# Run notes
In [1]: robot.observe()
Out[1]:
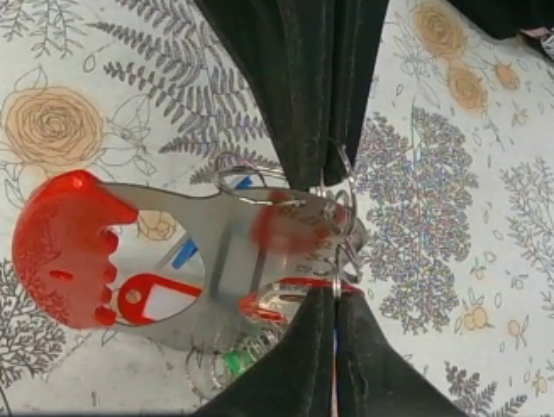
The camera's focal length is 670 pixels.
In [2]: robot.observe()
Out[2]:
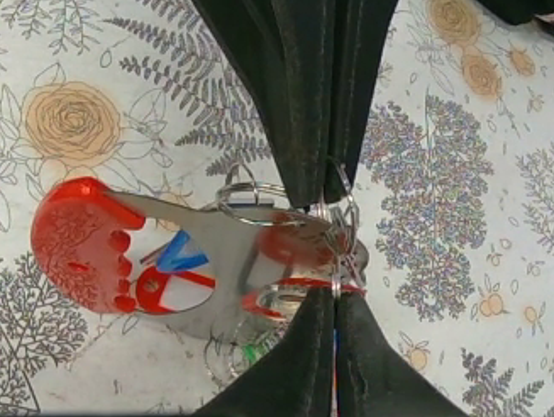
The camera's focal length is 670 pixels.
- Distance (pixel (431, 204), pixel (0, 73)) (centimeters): 21.4
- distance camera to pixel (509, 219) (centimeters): 36.7
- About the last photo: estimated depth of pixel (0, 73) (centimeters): 29.0
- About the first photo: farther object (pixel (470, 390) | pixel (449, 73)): pixel (449, 73)
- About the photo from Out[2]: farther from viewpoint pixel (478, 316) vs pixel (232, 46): pixel (478, 316)
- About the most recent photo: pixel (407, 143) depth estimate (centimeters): 35.8
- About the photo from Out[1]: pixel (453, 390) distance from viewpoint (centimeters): 32.3
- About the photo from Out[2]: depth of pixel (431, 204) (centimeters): 35.1
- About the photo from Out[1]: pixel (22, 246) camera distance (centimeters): 17.8
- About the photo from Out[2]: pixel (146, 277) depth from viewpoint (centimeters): 19.3
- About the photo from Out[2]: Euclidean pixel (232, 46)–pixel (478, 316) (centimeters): 23.2
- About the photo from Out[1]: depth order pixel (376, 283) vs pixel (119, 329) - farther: pixel (376, 283)
